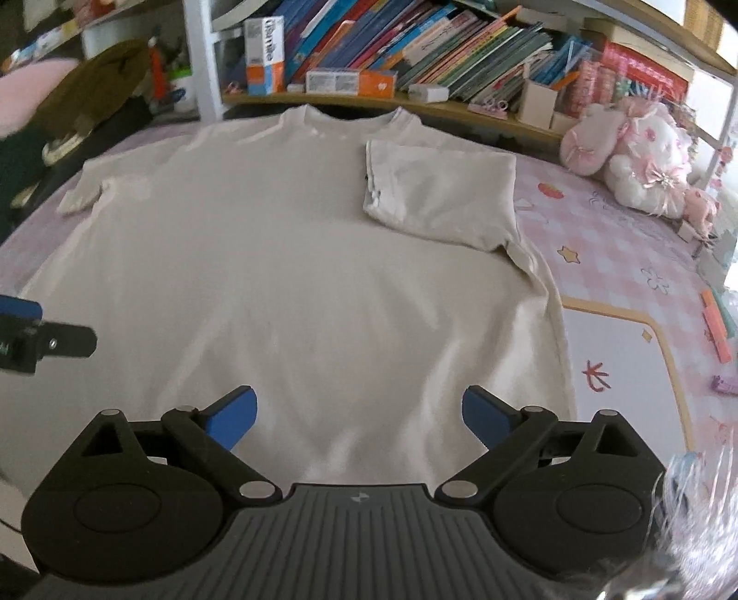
depth of the mat at column 623, row 277: 27.6 centimeters
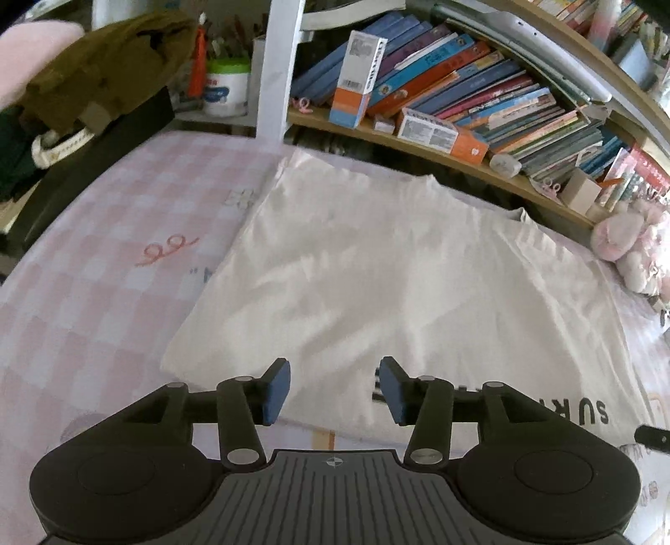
depth of the white T-shirt at column 377, row 268: 28.0 centimeters
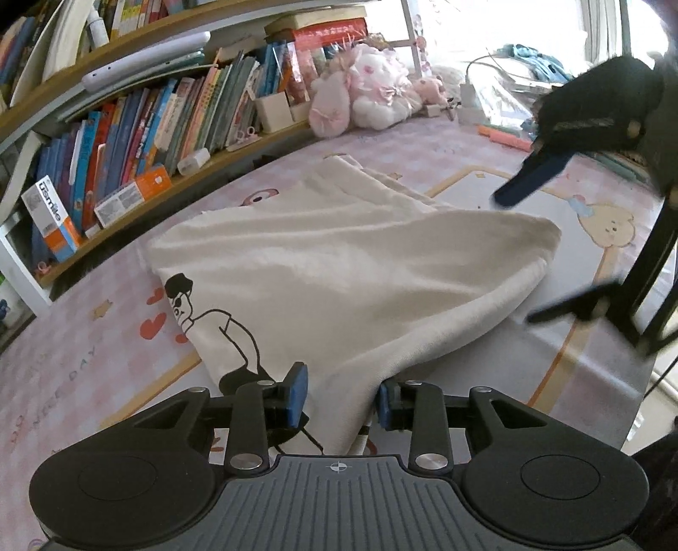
depth of the bookshelf at column 140, row 127: 41.8 centimeters
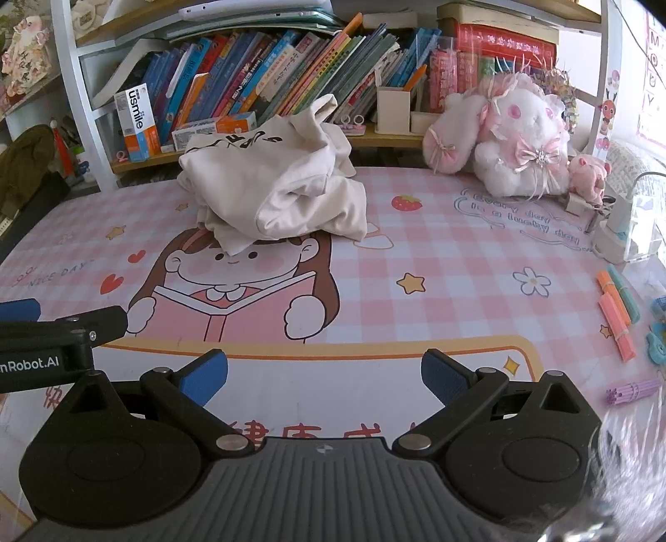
depth of the bookshelf at column 266, row 75: 43.9 centimeters
